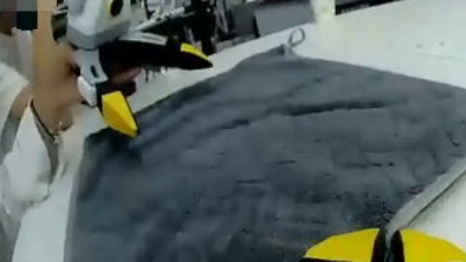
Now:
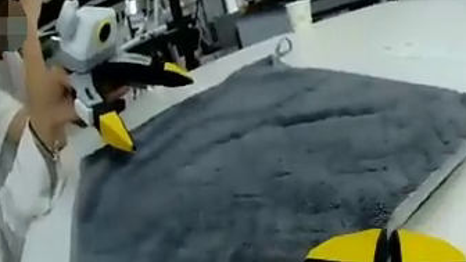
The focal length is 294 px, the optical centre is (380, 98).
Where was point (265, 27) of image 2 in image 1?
[283, 16]
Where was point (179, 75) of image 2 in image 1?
[197, 57]
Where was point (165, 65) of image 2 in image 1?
[182, 46]
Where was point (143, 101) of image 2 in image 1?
[155, 85]
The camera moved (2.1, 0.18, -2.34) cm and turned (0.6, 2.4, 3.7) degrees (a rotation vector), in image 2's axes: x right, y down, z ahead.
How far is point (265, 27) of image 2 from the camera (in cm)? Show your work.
Match in image 1: (283, 16)
Lens distortion: too large to triangulate
Estimated depth ~ 243.1 cm
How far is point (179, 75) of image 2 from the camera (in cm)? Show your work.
Match in image 1: (197, 57)
Lens distortion: too large to triangulate
Estimated depth ~ 32.8 cm
